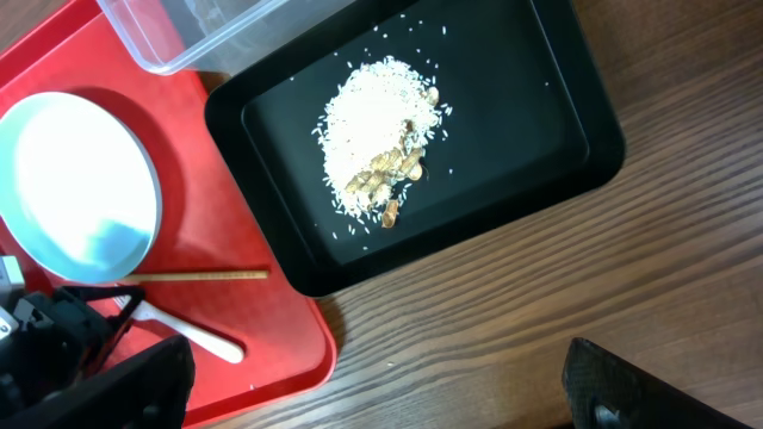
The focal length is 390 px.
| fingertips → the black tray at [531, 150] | 250 mm |
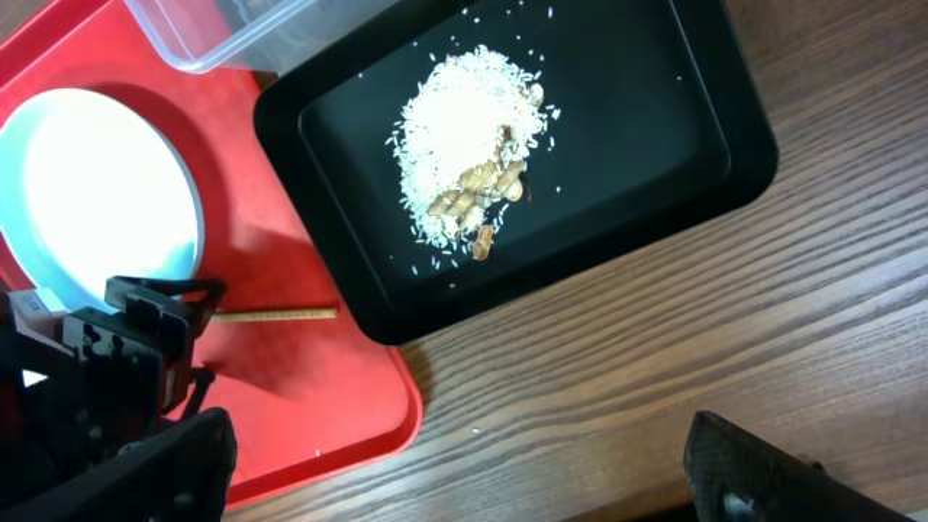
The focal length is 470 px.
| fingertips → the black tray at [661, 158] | 253 mm |
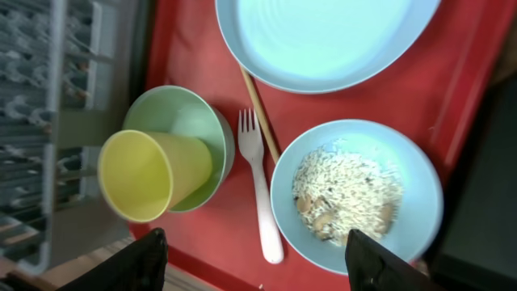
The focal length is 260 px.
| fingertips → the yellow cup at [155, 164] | 180 mm |
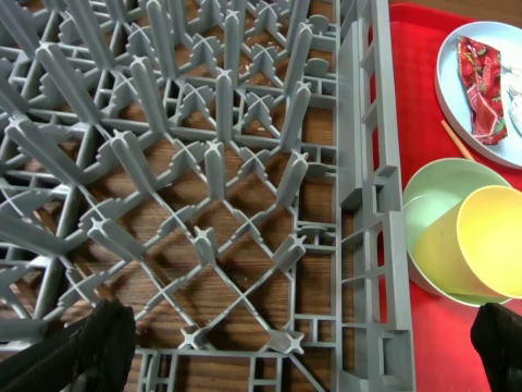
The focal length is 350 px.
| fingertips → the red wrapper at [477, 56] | 398 mm |
